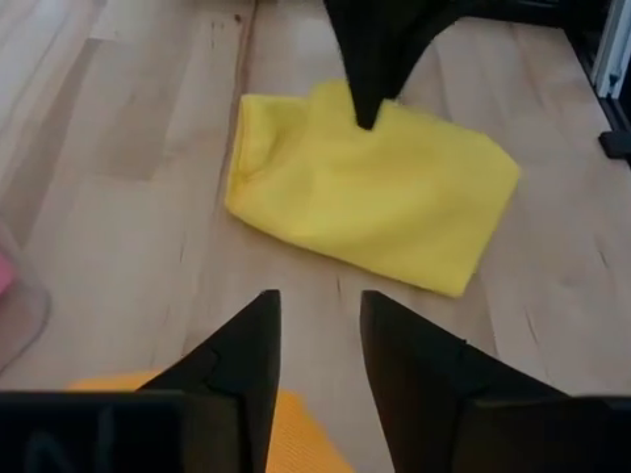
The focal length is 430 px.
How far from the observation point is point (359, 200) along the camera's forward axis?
267mm

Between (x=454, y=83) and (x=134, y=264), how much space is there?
0.32 meters

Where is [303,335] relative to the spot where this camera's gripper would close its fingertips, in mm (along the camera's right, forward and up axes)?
(-11, 139, -38)

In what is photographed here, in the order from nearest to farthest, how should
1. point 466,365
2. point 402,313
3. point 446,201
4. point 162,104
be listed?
point 466,365, point 402,313, point 446,201, point 162,104

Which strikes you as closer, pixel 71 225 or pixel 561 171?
pixel 71 225

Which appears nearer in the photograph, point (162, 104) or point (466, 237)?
point (466, 237)

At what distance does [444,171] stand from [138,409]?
0.25 metres

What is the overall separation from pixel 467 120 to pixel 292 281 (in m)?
0.22

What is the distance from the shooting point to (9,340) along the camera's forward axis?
0.22 meters

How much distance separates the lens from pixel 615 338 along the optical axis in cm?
28.1

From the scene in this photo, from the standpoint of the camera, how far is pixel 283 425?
214 millimetres

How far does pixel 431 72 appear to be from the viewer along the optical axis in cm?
40.3

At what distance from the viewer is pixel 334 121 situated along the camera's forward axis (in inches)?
10.49

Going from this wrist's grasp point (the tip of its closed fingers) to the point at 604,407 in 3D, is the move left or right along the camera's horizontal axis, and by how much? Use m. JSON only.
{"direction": "right", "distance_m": 0.021}

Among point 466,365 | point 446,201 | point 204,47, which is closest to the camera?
point 466,365

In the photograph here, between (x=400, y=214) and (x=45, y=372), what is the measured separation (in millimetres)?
218

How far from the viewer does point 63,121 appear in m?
0.31

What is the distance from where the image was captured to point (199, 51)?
373 mm

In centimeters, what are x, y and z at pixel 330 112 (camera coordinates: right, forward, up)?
(0.9, 26.6, 7.7)

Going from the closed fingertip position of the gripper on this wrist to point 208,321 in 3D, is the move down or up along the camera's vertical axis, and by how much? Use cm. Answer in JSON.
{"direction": "down", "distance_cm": 2.9}

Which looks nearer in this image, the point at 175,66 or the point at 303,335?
the point at 303,335

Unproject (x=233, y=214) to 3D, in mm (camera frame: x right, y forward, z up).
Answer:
(-56, 286, 15)

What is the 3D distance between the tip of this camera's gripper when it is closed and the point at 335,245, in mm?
159

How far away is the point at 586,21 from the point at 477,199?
34.4 cm

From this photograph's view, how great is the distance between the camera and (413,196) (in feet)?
0.86

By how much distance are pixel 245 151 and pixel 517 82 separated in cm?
28.4

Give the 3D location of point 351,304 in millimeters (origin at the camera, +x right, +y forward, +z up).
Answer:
(22, 265, -42)
